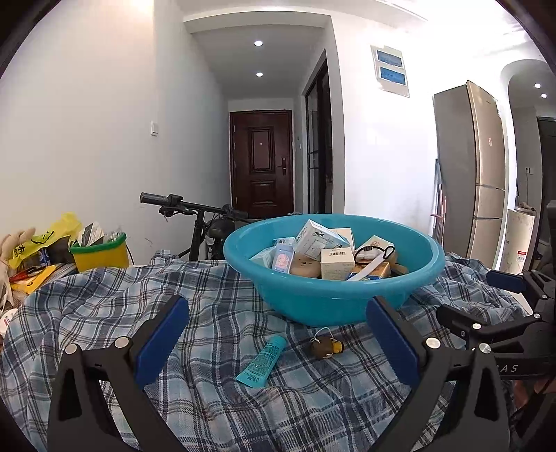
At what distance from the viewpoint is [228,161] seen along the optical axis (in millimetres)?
3789

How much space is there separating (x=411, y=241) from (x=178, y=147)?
1703 millimetres

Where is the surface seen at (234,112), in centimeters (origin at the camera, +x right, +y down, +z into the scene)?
(-85.7, -239.8, 364.2)

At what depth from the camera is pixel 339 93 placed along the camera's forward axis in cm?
132.2

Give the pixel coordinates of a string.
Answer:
(315,337)

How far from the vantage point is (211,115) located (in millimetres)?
2387

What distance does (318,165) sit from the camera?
2.52 meters

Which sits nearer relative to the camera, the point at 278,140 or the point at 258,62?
the point at 258,62

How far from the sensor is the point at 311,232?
1.117 feet

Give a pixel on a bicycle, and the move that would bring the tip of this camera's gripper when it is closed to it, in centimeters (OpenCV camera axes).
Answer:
(197,236), offset (-30.1, -2.8, 63.8)

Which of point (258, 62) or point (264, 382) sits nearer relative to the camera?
point (264, 382)

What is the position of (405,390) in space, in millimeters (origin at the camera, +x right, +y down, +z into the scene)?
(126, 154, 140)

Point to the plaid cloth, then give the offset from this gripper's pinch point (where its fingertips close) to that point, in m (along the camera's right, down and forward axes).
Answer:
(215, 313), offset (-0.084, 0.072, 0.139)

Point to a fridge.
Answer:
(476, 167)

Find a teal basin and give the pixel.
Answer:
(333,298)

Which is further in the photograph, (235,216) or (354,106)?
(354,106)

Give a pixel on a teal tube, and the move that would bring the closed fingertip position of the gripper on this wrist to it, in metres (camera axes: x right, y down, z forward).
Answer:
(262, 362), offset (-0.015, 0.097, 0.063)

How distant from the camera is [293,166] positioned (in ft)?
13.18

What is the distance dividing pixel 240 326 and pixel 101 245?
33.3 cm

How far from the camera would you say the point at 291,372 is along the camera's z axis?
189 mm

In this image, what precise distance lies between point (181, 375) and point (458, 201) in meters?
1.94

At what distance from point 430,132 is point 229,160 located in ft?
11.37

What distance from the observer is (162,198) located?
628 millimetres
